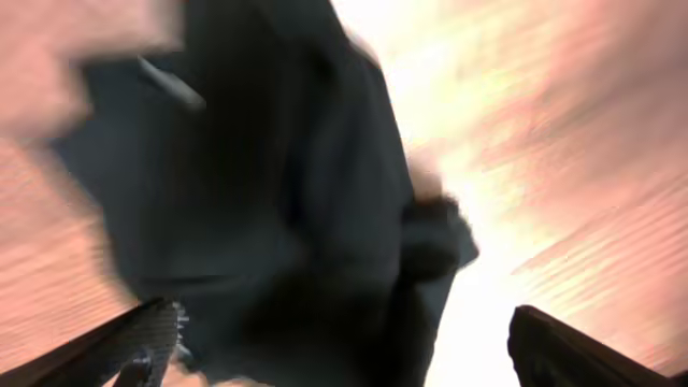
Now find how far point <168, 347> is from point <667, 183>. Measure in centimeters. A rough figure will do. Tell me briefly.
=> Roughly 29 centimetres in a straight line.
Going by depth from the camera, is point <100, 358> the nearer one relative to point <625, 55>?
=> yep
What depth does the camera see point <667, 216> at, in centimeters? A rough figure will do. Tell me briefly.
=> I'd estimate 24 centimetres.
